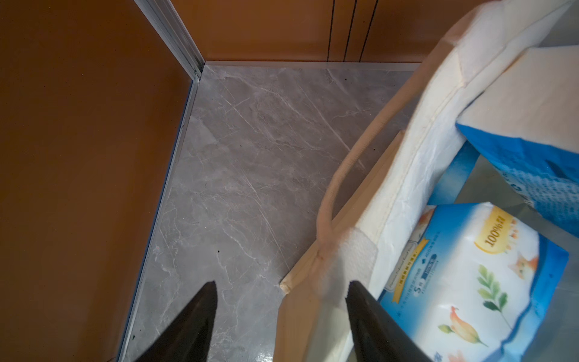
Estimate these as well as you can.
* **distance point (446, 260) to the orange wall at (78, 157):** 45 cm
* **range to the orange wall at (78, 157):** 30 cm
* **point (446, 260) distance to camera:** 14 cm
